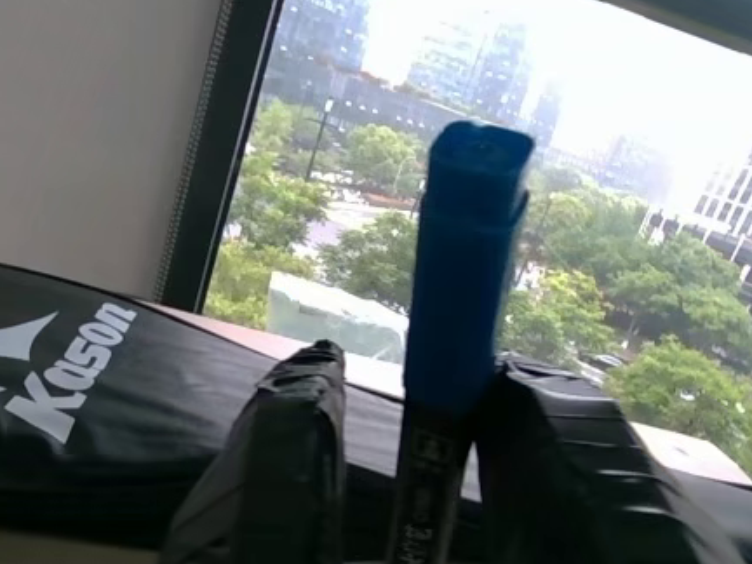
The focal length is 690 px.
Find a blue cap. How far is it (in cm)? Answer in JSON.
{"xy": [474, 202], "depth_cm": 7.5}
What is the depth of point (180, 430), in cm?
29.6
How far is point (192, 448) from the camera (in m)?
0.288
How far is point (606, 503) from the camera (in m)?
0.063
